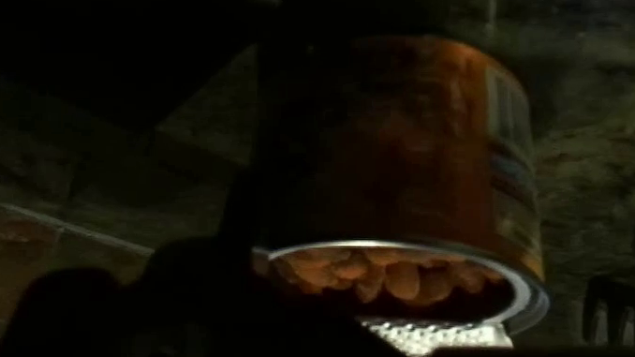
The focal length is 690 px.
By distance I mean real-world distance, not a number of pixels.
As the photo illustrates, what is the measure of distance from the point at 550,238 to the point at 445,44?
0.491 ft

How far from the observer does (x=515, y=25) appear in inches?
6.98

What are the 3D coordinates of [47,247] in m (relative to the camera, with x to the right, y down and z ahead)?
(-0.124, 0.032, 0.321)

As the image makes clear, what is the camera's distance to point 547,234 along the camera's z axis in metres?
0.294

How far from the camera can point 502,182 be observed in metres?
0.168

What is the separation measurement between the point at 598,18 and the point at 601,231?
0.138m

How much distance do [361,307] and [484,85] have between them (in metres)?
0.073

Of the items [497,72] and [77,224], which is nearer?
[497,72]

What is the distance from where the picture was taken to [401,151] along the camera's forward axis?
0.161m

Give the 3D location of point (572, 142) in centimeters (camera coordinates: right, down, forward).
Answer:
(8.4, -1.2, 22.7)

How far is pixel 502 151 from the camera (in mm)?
172

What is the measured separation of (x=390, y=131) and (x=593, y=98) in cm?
7.7

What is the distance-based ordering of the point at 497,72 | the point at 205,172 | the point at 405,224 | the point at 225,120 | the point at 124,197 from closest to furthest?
the point at 405,224 → the point at 497,72 → the point at 225,120 → the point at 205,172 → the point at 124,197

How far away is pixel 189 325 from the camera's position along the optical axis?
112 millimetres

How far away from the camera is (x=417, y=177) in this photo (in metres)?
0.159

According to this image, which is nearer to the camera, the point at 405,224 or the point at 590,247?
the point at 405,224

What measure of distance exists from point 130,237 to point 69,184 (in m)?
0.059

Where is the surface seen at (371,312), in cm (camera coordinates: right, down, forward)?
(1.6, 3.8, 20.3)

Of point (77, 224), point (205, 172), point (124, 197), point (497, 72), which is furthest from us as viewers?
point (77, 224)

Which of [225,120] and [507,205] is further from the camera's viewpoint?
[225,120]

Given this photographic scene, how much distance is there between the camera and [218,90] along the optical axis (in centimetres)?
21.6

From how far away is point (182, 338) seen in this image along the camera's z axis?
0.117 metres

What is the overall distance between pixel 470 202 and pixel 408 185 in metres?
0.015
